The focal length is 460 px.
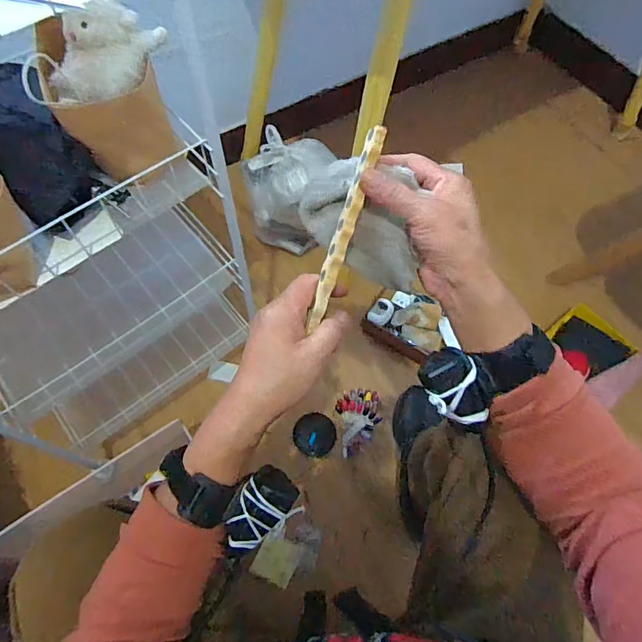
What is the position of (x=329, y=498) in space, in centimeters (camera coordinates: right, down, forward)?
(1.5, 33.1, 85.6)

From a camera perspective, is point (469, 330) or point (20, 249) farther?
point (20, 249)

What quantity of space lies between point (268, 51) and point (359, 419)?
2.418 ft

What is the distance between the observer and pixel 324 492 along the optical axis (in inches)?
33.89

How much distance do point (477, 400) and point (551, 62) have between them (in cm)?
142.6

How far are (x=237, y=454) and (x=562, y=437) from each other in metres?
0.245

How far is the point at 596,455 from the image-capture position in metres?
0.344

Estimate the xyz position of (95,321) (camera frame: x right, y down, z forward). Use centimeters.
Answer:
(-35.0, 0.1, 71.2)

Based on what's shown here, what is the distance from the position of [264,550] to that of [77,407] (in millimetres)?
425

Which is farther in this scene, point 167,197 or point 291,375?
point 167,197

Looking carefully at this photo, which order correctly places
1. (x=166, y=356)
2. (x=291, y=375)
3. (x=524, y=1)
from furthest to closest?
(x=524, y=1)
(x=166, y=356)
(x=291, y=375)

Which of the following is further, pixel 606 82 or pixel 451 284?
pixel 606 82

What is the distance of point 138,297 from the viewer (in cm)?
72.8

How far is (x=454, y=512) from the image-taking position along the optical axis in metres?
0.474

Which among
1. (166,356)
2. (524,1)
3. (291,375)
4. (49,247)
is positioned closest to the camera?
(291,375)

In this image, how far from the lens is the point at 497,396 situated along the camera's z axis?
357mm

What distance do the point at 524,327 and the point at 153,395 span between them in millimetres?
688

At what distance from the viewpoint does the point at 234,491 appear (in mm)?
363

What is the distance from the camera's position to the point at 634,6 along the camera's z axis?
1.166 m

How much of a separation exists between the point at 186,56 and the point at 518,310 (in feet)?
2.961

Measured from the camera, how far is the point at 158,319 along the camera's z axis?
66.0 cm

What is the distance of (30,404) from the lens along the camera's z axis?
2.011 ft

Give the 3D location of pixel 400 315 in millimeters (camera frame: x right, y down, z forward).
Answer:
(159, -10, 925)
